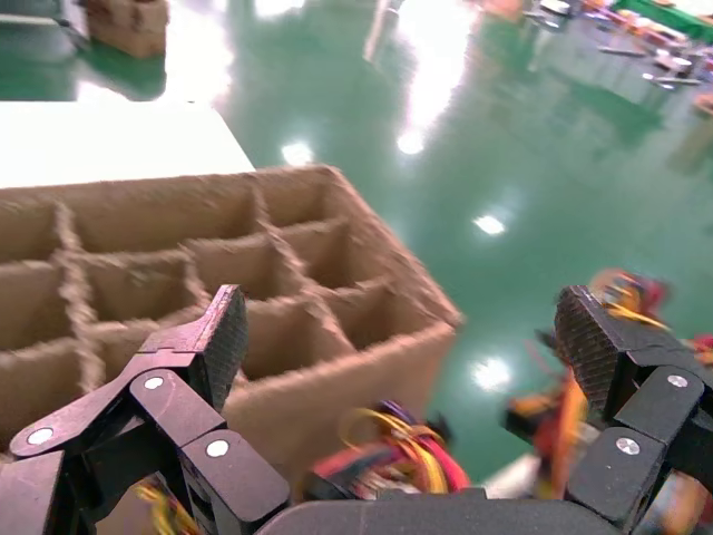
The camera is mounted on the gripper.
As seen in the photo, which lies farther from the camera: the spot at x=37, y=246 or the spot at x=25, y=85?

That would be the spot at x=25, y=85.

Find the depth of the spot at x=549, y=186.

3.01 m.

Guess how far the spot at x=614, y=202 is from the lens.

Around 3.10 m.

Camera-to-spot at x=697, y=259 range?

Close to 2.86 m.

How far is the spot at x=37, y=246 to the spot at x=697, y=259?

3.37 m

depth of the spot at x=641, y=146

Looks like 3.98 m.

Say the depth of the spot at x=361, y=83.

I'd estimate 3.36 m.

